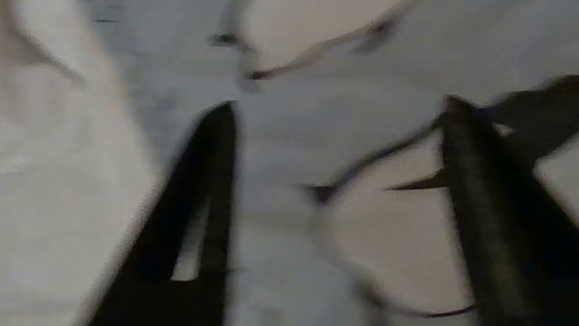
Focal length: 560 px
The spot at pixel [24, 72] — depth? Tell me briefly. 0.501 metres or so.
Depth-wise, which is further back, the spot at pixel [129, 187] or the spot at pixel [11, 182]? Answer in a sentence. The spot at pixel [11, 182] sits farther back.
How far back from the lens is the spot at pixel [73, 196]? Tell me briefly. Close to 0.450 metres.
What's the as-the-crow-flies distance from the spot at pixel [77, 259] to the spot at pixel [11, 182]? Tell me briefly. About 0.100 metres, straight-line.
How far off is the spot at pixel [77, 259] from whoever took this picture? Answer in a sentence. It's 0.416 metres away.
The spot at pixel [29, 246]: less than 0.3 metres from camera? no
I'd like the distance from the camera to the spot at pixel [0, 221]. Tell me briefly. Approximately 0.440 metres.
